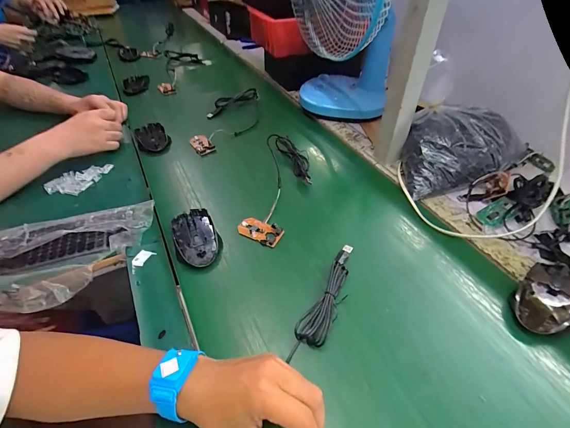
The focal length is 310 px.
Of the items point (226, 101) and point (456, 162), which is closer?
point (456, 162)

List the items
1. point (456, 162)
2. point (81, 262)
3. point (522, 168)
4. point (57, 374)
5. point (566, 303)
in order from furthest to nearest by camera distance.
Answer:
point (522, 168), point (456, 162), point (81, 262), point (566, 303), point (57, 374)

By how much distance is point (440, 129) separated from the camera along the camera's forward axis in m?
0.533

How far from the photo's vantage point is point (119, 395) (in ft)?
1.040

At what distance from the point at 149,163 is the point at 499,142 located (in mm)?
649

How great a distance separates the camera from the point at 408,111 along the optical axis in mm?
519

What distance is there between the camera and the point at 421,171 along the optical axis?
0.523 metres

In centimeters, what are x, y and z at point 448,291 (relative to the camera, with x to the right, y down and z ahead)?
(21.4, 10.2, 40.1)

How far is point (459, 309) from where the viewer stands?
38.5cm

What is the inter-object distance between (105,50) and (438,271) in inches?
50.19

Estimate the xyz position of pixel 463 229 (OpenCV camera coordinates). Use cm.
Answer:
(27.7, 2.4, 47.7)

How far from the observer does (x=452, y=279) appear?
0.412 m

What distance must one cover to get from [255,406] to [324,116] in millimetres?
636

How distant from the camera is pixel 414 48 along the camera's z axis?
17.78 inches

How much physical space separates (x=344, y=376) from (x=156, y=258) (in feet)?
0.949

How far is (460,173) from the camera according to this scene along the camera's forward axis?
0.521 metres

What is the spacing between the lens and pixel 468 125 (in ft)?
1.771

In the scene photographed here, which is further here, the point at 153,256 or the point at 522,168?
the point at 522,168

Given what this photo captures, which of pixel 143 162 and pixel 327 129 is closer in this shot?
pixel 143 162

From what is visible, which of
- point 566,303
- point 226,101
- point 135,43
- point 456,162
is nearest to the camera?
point 566,303

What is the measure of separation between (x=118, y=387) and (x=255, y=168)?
413 mm

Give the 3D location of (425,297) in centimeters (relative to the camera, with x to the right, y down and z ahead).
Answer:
(18.4, 11.0, 40.1)

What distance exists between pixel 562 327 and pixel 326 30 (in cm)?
55.6
